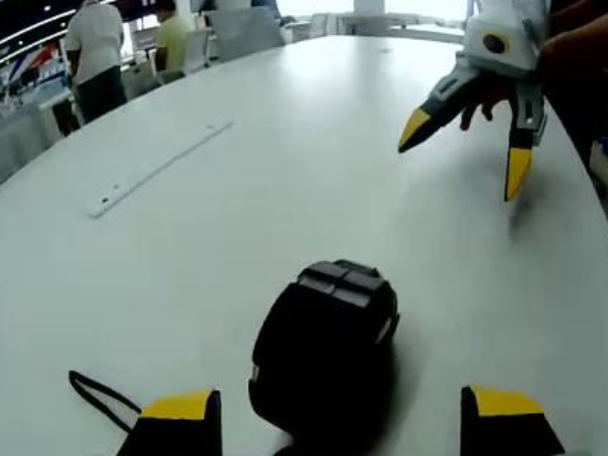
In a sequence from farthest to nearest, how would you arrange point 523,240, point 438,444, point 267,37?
point 267,37 > point 523,240 > point 438,444

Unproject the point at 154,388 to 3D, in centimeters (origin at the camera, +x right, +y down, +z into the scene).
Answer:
(-10.8, 10.8, 18.9)

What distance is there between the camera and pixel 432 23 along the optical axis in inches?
157.88

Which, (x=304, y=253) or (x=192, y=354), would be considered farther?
(x=304, y=253)

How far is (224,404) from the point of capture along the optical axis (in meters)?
0.177

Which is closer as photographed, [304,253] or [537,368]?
[537,368]

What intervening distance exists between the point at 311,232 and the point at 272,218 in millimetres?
48

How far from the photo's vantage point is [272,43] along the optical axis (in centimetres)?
156.8

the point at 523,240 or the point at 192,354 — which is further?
the point at 523,240

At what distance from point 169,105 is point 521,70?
2.616 ft

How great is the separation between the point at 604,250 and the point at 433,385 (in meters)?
0.233

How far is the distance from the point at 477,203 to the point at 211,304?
10.68 inches

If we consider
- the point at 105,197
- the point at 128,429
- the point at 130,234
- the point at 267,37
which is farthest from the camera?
the point at 267,37

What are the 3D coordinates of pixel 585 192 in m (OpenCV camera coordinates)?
(0.350, -0.047, 0.290)

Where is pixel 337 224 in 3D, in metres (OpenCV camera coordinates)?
(0.031, -0.003, 0.298)

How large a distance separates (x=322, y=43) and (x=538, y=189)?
1398mm

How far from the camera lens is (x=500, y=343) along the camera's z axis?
0.177 metres

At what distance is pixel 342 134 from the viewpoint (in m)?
0.460

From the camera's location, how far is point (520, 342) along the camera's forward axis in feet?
0.571

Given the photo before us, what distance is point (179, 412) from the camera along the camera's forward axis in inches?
3.32

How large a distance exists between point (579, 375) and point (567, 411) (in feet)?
0.098

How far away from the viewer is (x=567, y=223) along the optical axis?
253 millimetres

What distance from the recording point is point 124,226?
34.7cm
